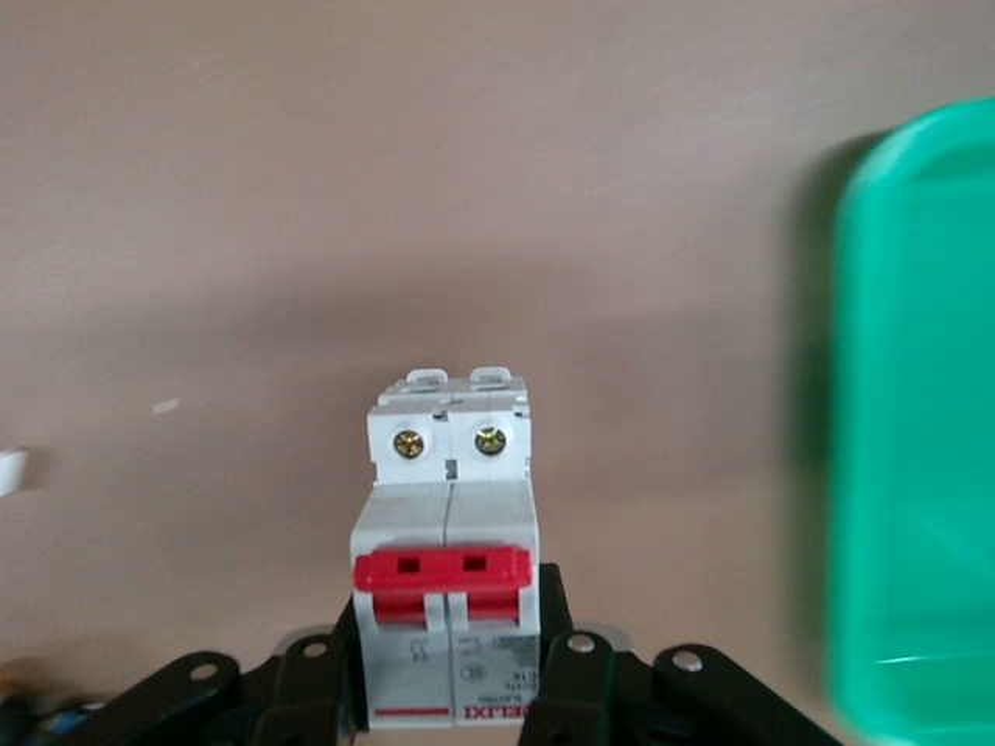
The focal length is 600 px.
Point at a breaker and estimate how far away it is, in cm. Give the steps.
Pixel: (443, 547)
Edge pixels: (350, 552), (538, 543)
Span in the image = sqrt((538 - 350)**2 + (552 - 543)**2) = 188 px
Real span ~ 3.6 cm
Distance from the camera = focal length * real span / span in the image = 600 * 3.6 / 188 = 11.5 cm
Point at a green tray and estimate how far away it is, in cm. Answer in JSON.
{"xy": [913, 387], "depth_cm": 24.3}
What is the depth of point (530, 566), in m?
0.111
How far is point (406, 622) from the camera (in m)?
0.115
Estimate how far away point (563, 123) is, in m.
0.223
